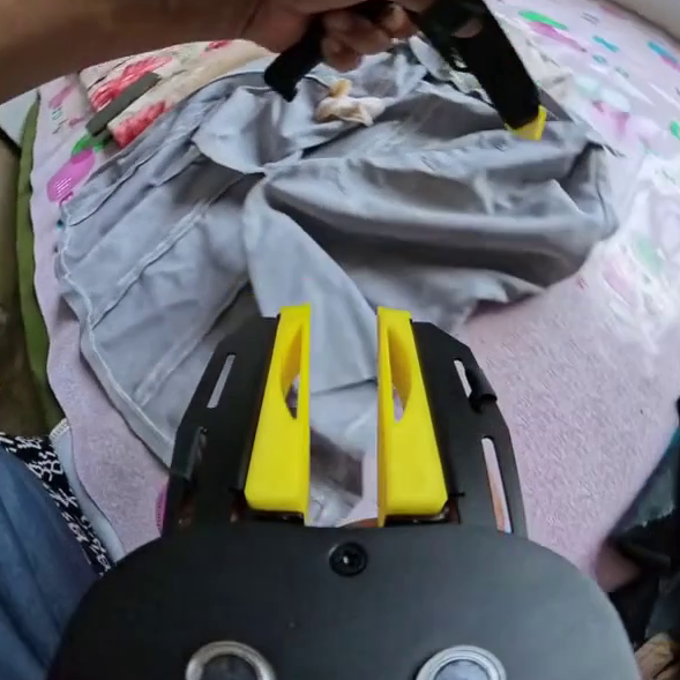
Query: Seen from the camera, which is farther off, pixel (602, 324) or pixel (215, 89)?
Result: pixel (215, 89)
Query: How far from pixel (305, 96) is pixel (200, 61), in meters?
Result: 0.377 metres
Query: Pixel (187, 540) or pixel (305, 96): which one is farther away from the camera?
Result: pixel (305, 96)
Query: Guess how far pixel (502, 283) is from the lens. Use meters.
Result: 0.314 metres
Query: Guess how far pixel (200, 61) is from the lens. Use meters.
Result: 0.494 metres
